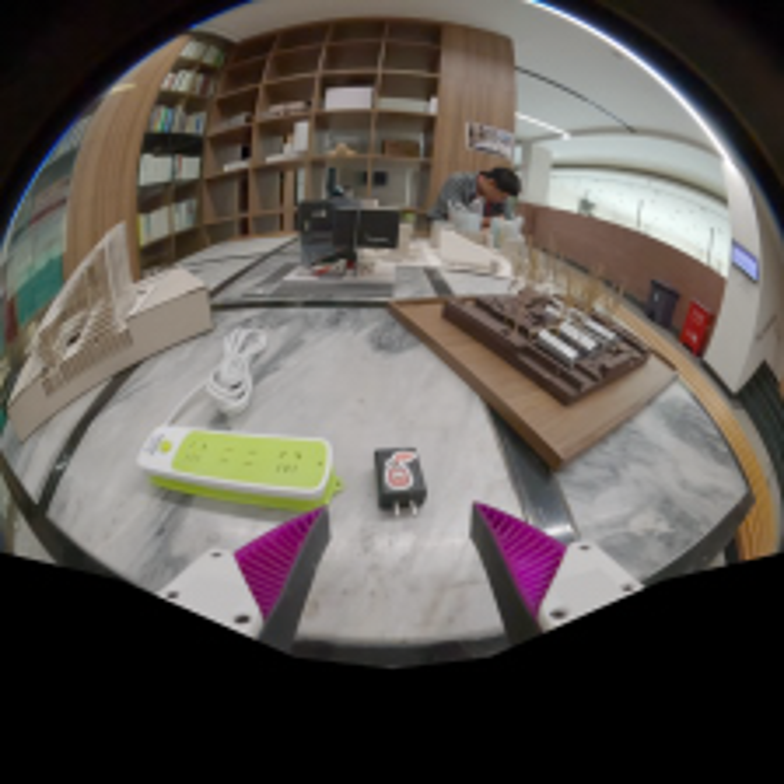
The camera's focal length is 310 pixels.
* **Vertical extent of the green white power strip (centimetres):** 3
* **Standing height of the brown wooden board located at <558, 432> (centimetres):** 2
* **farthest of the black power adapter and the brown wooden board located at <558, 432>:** brown wooden board
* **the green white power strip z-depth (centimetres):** 23
